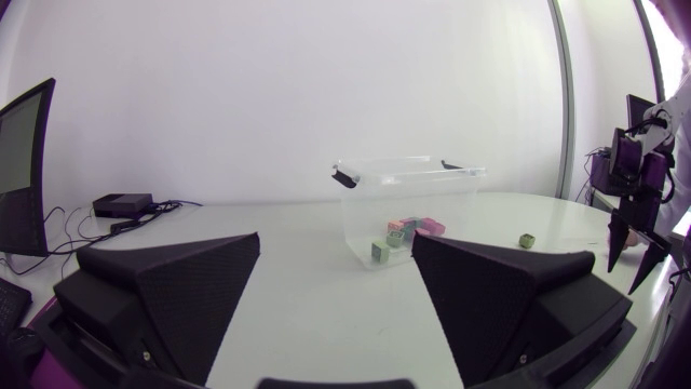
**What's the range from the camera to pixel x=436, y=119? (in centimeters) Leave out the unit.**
82.2

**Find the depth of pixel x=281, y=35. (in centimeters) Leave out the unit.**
69.1

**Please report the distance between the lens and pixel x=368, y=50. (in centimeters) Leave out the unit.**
73.9

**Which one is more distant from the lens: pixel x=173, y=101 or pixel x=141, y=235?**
pixel x=173, y=101

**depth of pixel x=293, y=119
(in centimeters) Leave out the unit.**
75.8

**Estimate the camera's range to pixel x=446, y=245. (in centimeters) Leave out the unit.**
7.9

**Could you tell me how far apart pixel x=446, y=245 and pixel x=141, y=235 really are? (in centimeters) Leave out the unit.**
70.2

